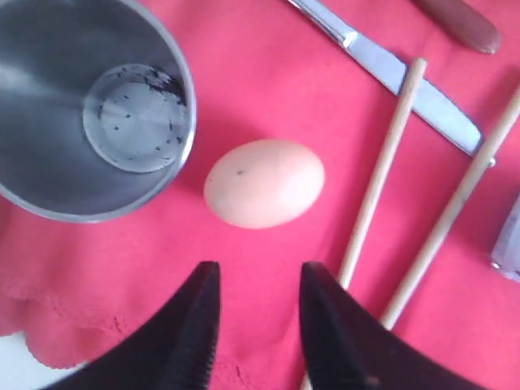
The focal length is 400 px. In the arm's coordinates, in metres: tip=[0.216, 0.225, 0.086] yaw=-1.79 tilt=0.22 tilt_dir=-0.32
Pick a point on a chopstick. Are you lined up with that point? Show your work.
Chopstick: at (490, 146)
Going straight down, the gripper lands at: (251, 229)
Offset right in the image ≈ 0.124 m
Offset up in the image ≈ 0.039 m
Image right, in the arm's axes = (cos(yaw), sin(yaw)) = (cos(-1.79), sin(-1.79)) = (-0.217, -0.976)
Image up, in the arm's axes = (-sin(yaw), cos(yaw)) = (0.976, -0.217)
Move = offset right × image right + offset up × image up = 0.124 × (-0.217, -0.976) + 0.039 × (0.976, -0.217) = (0.011, -0.129) m
Target = tip + move = (0.216, 0.225) + (0.011, -0.129) = (0.227, 0.096) m
Distance to move = √(0.011² + (-0.129)²) = 0.129 m
Lined up (within 0.02 m)? 0.129 ≥ 0.02, so no
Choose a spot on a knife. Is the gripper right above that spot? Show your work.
Knife: at (434, 107)
Going straight down, the gripper lands at: (251, 229)
Offset right in the image ≈ 0.096 m
Offset up in the image ≈ 0.058 m
Image right, in the arm's axes = (cos(yaw), sin(yaw)) = (cos(-1.79), sin(-1.79)) = (-0.217, -0.976)
Image up, in the arm's axes = (-sin(yaw), cos(yaw)) = (0.976, -0.217)
Move = offset right × image right + offset up × image up = 0.096 × (-0.217, -0.976) + 0.058 × (0.976, -0.217) = (0.036, -0.106) m
Target = tip + move = (0.216, 0.225) + (0.036, -0.106) = (0.252, 0.119) m
Distance to move = √(0.036² + (-0.106)²) = 0.112 m
Lined up (within 0.02 m)? 0.112 ≥ 0.02, so no
